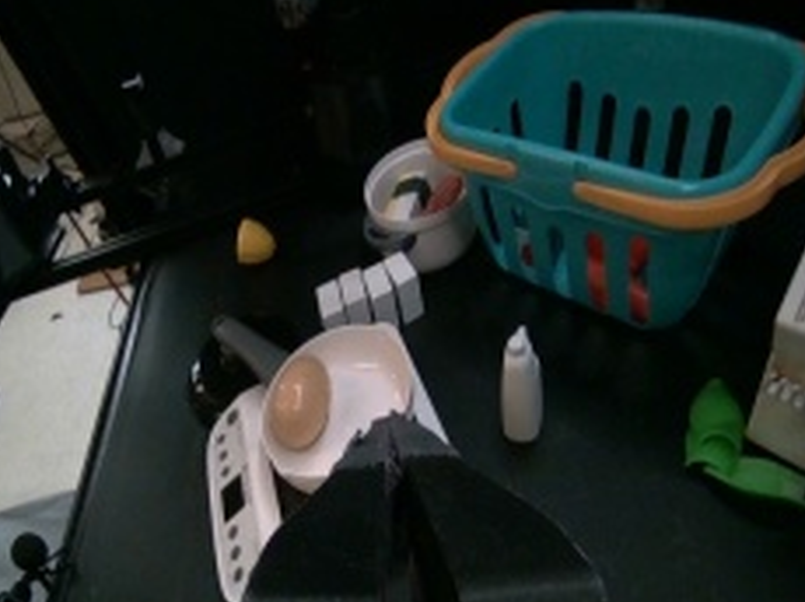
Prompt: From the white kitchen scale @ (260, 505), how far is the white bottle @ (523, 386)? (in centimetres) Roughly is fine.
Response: About 19 cm.

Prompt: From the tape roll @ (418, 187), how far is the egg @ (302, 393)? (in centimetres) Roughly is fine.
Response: About 23 cm.

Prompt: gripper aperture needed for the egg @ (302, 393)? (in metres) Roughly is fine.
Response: Approximately 0.05 m.

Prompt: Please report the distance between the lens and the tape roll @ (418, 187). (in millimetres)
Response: Estimated at 539 mm.

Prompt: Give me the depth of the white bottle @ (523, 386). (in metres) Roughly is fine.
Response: 0.38 m from the camera.

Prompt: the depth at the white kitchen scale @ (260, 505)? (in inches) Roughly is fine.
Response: Its depth is about 15 in.

